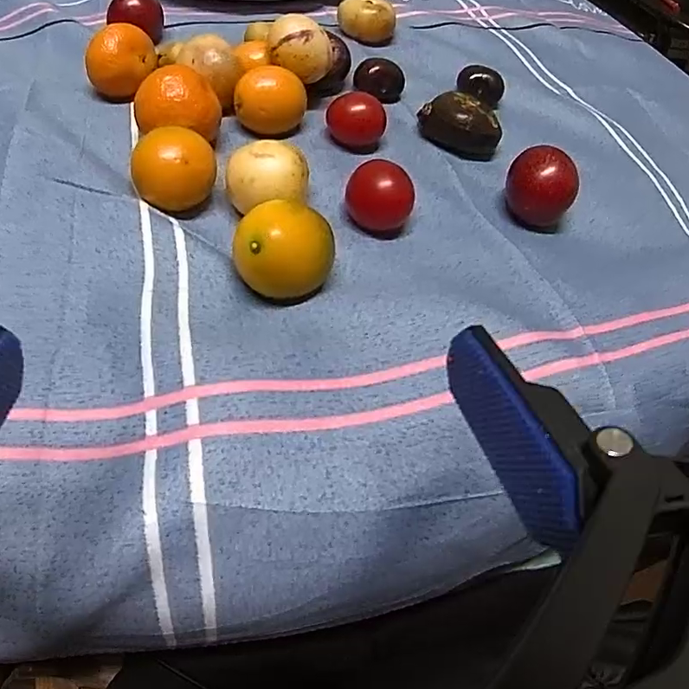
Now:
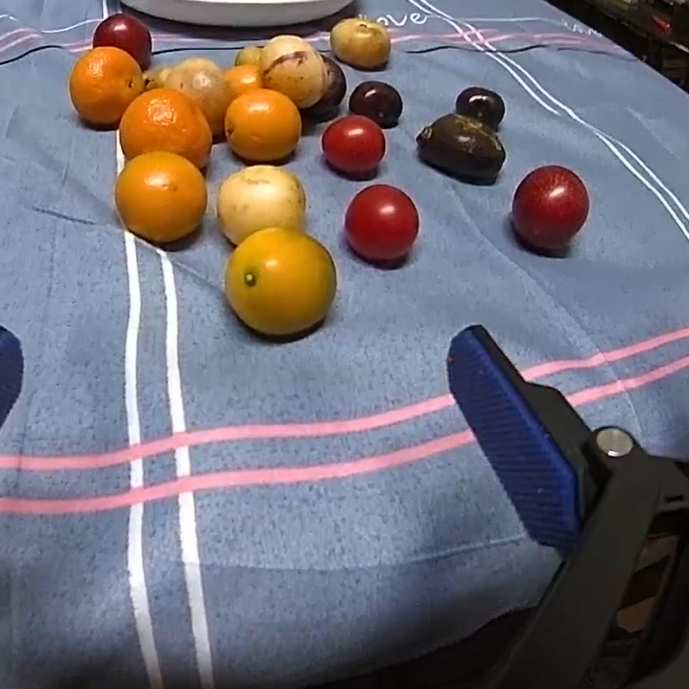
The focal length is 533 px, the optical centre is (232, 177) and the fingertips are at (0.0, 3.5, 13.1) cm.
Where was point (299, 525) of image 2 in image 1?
[294, 471]
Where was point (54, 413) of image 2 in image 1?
[76, 370]
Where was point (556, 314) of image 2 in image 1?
[541, 288]
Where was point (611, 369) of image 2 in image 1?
[589, 342]
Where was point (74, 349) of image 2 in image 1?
[93, 312]
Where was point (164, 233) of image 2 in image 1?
[177, 202]
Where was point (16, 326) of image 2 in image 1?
[39, 291]
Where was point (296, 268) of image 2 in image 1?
[298, 238]
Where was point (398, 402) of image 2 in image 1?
[387, 363]
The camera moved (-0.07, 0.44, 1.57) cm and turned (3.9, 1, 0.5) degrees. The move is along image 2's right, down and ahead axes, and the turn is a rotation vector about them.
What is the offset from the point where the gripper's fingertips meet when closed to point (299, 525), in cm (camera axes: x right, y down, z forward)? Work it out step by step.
Match in image 1: (294, 471)
Lens distortion: too large to triangulate
Depth ≈ 11.2 cm
Right of the camera ≈ 1.7 cm
Down from the camera ≈ 8.7 cm
From the fingertips = (right, down, depth) - fingertips = (1.7, 8.7, 11.2) - (0.0, 3.5, 13.1) = (1.7, 5.2, -1.9) cm
Would closing now pinch that exact spot? no
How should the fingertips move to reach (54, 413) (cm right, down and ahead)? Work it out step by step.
Match in image 1: (76, 370)
Lens distortion: too large to triangulate
Depth ≈ 14.4 cm
Right of the camera ≈ -5.4 cm
Down from the camera ≈ 7.2 cm
From the fingertips = (right, down, depth) - fingertips = (-5.4, 7.2, 14.4) - (0.0, 3.5, 13.1) = (-5.4, 3.7, 1.3) cm
Would closing now pinch that exact spot? no
